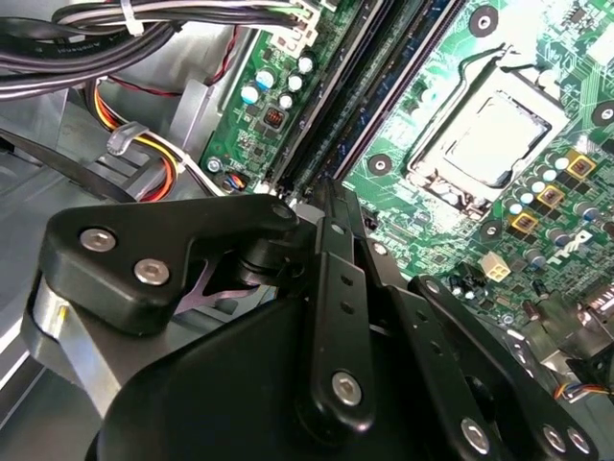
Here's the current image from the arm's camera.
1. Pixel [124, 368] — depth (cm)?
6.5 cm.
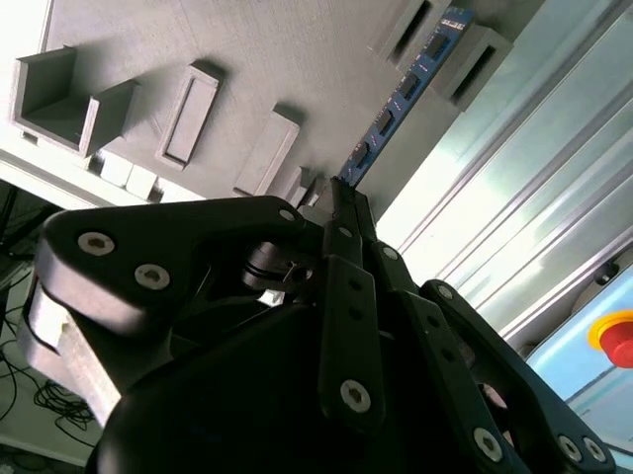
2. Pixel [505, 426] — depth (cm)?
9.1 cm.
